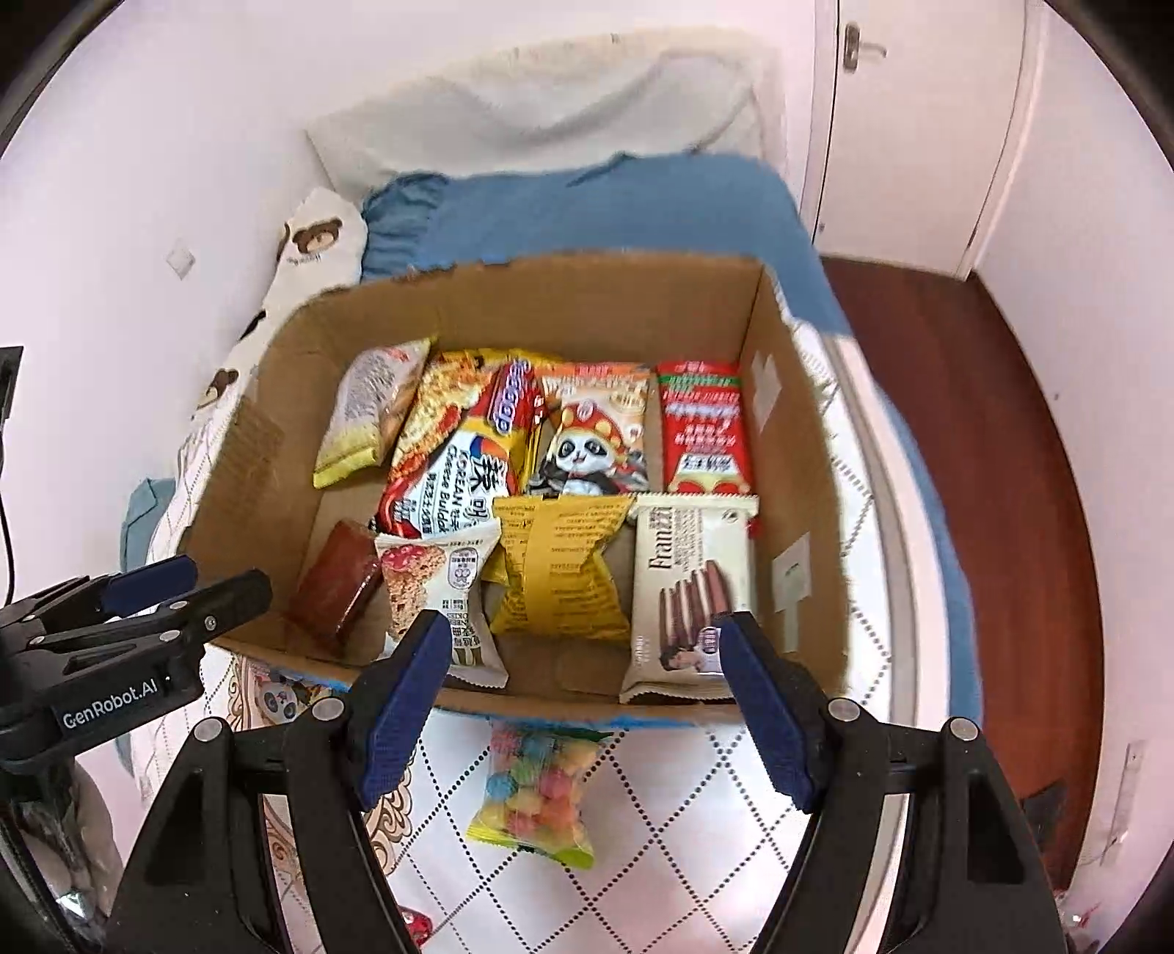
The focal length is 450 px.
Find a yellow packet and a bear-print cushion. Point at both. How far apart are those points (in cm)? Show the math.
Yellow packet: pixel (562, 566), depth ~ 23.2 cm
Bear-print cushion: pixel (316, 235), depth ~ 102.8 cm
Gap across the image ~ 116.0 cm
Depth gap = 102.8 - 23.2 = 79.6 cm
Straight-line distance = sqrt(gap across the image**2 + depth gap**2) = sqrt(116.0**2 + 79.6**2) = 140.7 cm
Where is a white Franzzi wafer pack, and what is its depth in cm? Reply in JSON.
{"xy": [694, 588], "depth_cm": 23.2}
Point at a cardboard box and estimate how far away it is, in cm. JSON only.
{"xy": [243, 470], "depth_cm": 24.3}
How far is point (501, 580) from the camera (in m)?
0.268
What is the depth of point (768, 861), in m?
0.188
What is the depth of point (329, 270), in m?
1.035
